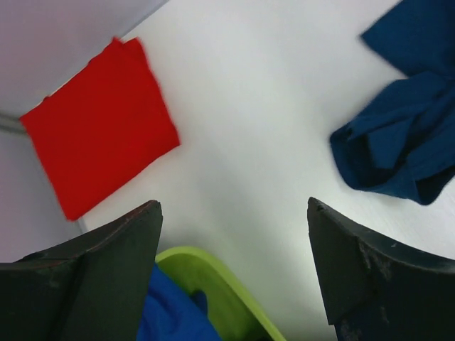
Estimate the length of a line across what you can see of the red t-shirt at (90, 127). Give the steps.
True size ≈ 24.5 cm
Endpoints: (41, 164), (156, 80)
Size in the image = √((156 - 41)² + (164 - 80)²) = 142 px
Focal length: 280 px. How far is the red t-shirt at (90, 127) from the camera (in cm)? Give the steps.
Depth = focal length × true size / size in the image = 280 × 24.5 / 142 = 48.3 cm
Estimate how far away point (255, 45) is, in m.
0.429
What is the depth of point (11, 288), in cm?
5.1
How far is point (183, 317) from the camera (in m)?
0.299
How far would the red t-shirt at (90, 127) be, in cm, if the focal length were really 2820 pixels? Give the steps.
Depth = focal length × true size / size in the image = 2820 × 24.5 / 142 = 486.5 cm
